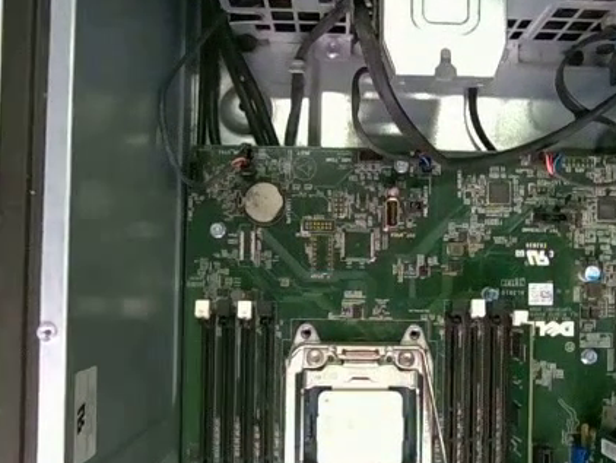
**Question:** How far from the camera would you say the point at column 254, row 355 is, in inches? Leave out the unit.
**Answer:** 11.7

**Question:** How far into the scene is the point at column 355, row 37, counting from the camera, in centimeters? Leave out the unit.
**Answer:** 32.4

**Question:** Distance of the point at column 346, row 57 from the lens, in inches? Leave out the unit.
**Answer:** 12.9

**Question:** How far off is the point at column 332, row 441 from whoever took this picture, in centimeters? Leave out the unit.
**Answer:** 28.5

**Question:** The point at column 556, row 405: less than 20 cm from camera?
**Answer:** No

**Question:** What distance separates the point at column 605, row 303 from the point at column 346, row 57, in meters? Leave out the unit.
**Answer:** 0.193

